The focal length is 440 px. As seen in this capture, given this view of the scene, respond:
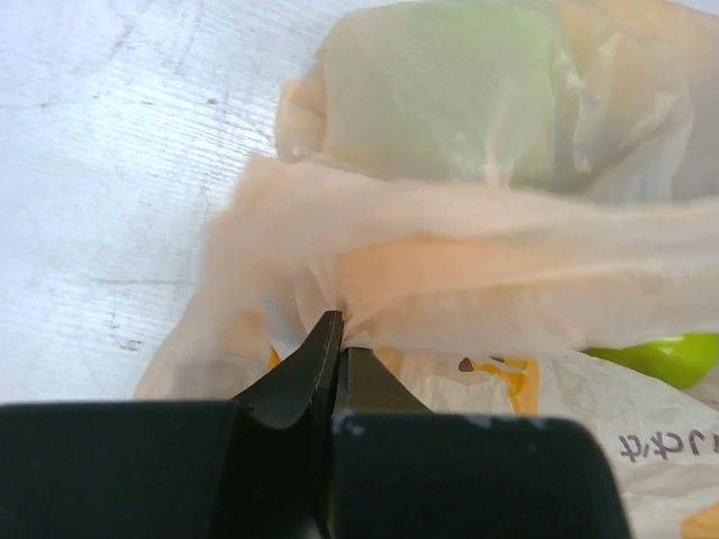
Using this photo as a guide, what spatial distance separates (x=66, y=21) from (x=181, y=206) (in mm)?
95

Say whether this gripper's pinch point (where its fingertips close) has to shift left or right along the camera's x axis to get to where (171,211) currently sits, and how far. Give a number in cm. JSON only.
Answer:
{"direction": "left", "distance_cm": 8.9}

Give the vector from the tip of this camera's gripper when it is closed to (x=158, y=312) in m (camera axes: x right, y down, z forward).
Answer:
(-0.098, 0.003, 0.079)

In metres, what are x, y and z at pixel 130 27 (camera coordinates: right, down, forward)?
(-0.107, -0.117, 0.207)

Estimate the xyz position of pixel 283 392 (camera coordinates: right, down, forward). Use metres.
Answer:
(-0.014, 0.022, 0.082)

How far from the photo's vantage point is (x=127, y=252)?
0.724 feet

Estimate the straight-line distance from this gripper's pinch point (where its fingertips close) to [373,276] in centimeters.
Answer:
2.0

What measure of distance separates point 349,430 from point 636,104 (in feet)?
0.92

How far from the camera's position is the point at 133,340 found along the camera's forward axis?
227 millimetres

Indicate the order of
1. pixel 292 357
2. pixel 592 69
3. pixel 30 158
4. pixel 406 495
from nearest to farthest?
pixel 406 495
pixel 292 357
pixel 30 158
pixel 592 69

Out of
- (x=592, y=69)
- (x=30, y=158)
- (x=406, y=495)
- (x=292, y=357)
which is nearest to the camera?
(x=406, y=495)

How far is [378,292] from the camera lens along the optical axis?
150mm

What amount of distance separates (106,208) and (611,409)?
259mm

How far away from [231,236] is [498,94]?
14.9cm

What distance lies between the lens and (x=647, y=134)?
247 mm

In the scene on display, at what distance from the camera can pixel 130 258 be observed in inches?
8.72

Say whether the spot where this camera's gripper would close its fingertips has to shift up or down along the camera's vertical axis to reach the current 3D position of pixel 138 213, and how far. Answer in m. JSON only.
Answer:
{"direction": "up", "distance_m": 0.047}

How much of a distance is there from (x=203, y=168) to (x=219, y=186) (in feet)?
0.04

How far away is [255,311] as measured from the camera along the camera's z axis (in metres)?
0.19

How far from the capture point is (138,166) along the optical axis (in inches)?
8.52

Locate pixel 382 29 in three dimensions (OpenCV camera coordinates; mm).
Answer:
(13, -124, 221)

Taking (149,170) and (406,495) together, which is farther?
(149,170)

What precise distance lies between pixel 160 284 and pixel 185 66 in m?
0.11

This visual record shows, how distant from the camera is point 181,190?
0.22 metres

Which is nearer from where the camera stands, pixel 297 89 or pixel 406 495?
pixel 406 495

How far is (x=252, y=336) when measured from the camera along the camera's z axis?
193 millimetres
